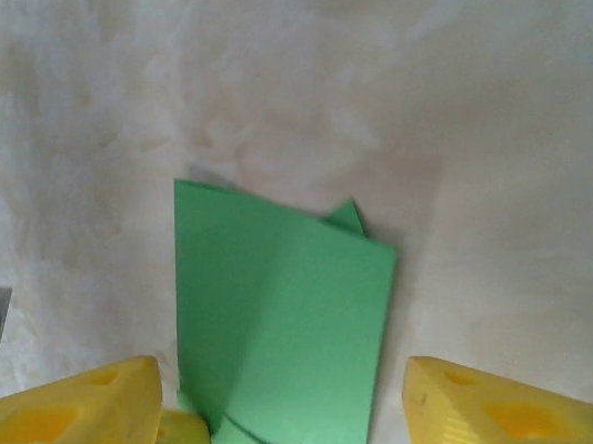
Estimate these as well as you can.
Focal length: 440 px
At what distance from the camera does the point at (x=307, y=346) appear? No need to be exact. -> 15 centimeters
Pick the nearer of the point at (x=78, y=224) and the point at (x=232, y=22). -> The point at (x=232, y=22)
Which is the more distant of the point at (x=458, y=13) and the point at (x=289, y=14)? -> The point at (x=289, y=14)
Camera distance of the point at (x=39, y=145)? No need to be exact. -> 27 centimeters
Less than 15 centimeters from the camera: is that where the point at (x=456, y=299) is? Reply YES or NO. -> YES
